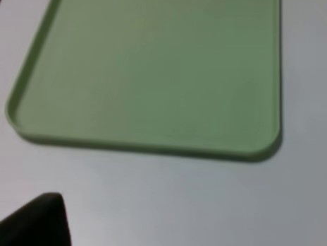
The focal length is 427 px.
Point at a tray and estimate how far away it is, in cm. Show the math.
Position in the image: (161, 47)
Endpoints: (29, 51), (280, 51)
Apparent span = 280 − 29 = 251 px
Actual span ≈ 26.2 cm
Depth = focal length × actual span / apparent span = 427 × 26.2 / 251 = 44.6 cm
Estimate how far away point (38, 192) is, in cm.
36.4
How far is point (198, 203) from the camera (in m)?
0.367
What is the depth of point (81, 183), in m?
0.371
